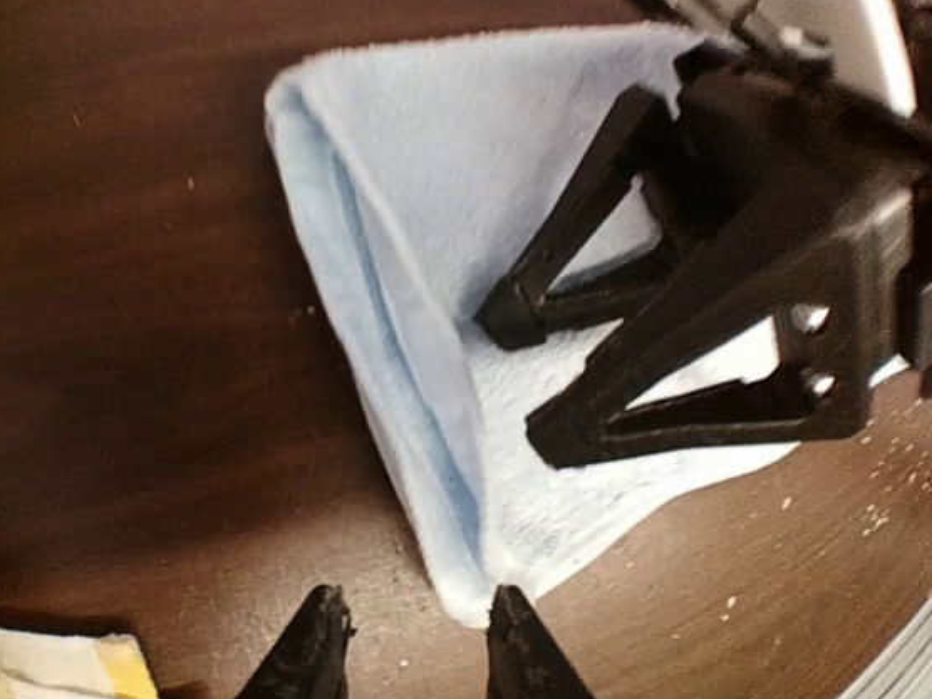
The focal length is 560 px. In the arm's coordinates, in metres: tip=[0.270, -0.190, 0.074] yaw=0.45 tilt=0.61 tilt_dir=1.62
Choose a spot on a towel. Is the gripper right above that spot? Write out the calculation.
Towel: at (426, 156)
Going straight down, the gripper lands at: (356, 529)
Error right in the picture ≈ 0.017 m
Error up in the picture ≈ 0.109 m
Picture right, in the arm's axes = (cos(yaw), sin(yaw)) = (cos(0.45), sin(0.45)) = (0.900, 0.435)
Picture up, in the arm's axes = (-sin(yaw), cos(yaw)) = (-0.435, 0.900)
Move = error right · picture right + error up · picture up = 0.017 · (0.900, 0.435) + 0.109 · (-0.435, 0.900) = (-0.032, 0.105) m
Target = tip + move = (0.270, -0.190) + (-0.032, 0.105) = (0.238, -0.085) m
Length of the move = √((-0.032)² + 0.105²) = 0.110 m
Lined up (within 0.02 m)? 0.110 ≥ 0.02, so no
